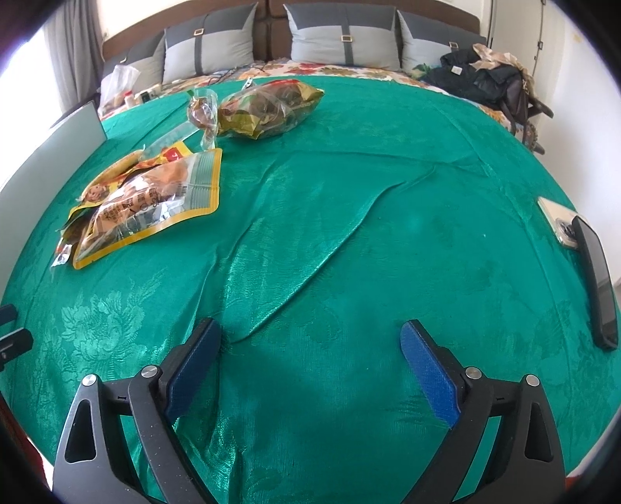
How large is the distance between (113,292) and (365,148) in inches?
9.89

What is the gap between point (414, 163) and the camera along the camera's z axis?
0.202m

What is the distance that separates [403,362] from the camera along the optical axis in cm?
10.4

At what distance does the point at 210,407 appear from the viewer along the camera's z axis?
3.60 inches

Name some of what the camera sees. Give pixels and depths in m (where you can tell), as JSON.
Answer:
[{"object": "yellow-edged packet", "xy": [155, 202], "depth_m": 0.142}, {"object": "gold-green packet", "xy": [268, 105], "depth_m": 0.201}, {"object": "phone", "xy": [559, 221]}]

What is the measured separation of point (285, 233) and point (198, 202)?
0.061 metres

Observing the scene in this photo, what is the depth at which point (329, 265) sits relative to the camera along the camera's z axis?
0.137 meters

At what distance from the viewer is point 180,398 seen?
0.064 metres

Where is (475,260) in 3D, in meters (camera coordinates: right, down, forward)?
(0.117, 0.002, 0.137)

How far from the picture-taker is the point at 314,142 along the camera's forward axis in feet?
0.733

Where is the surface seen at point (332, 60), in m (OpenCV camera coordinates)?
(0.121, -0.957, 0.868)

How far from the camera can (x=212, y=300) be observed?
0.125 metres

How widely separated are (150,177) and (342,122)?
219 mm

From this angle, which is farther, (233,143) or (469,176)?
(233,143)

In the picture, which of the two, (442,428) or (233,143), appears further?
(233,143)

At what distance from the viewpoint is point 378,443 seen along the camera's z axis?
81mm

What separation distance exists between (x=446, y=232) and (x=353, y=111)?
0.228m

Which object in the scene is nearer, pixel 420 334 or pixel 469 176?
pixel 420 334
